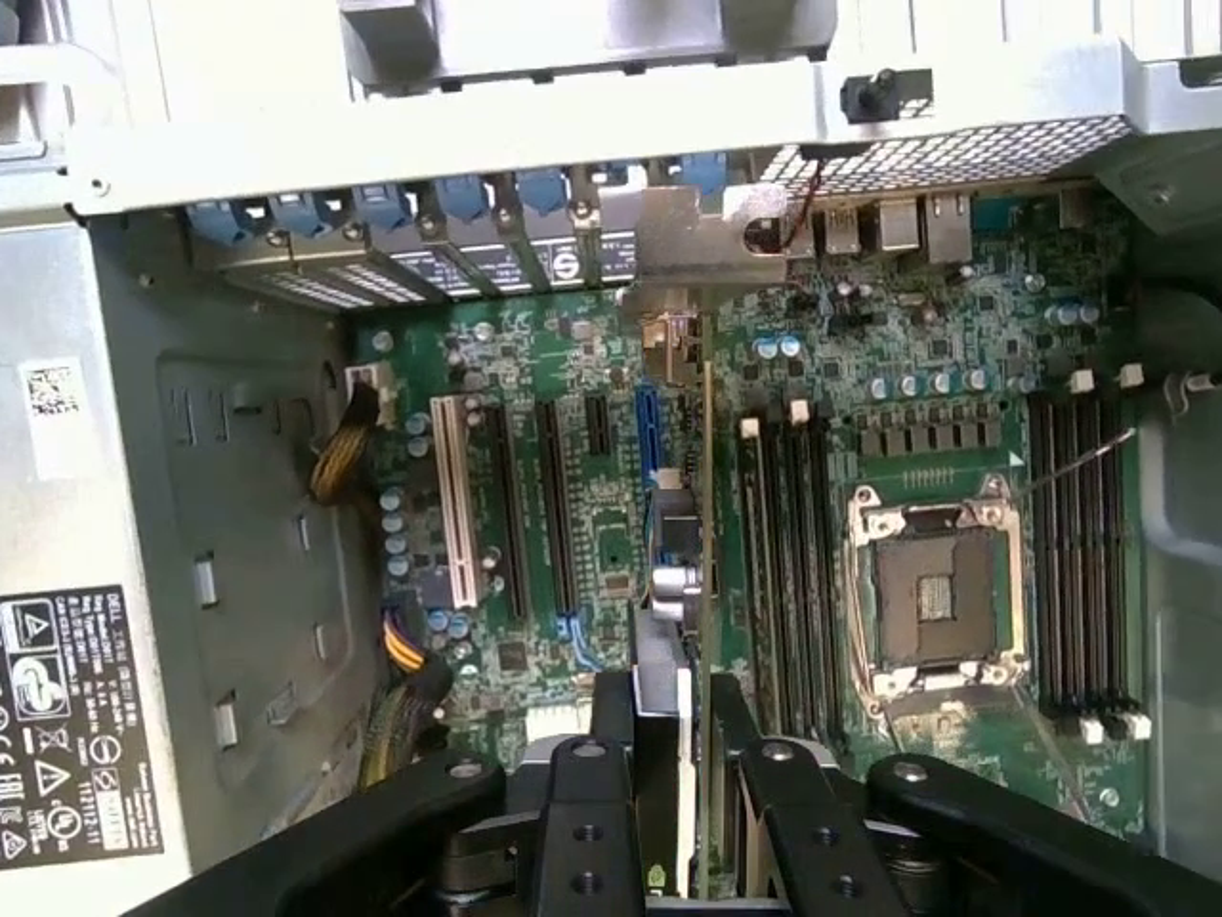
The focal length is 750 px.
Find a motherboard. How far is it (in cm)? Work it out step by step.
Pixel: (927, 591)
Opposite edges: (381, 534), (1137, 514)
Apparent size = sqrt((1137 - 381)**2 + (534 - 514)**2) = 756 px
Actual size ~ 32.0 cm
Distance = focal length * actual size / apparent size = 750 * 32.0 / 756 = 31.7 cm
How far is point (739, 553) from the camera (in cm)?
31.7
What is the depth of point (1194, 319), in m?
0.277
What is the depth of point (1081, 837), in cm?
8.4
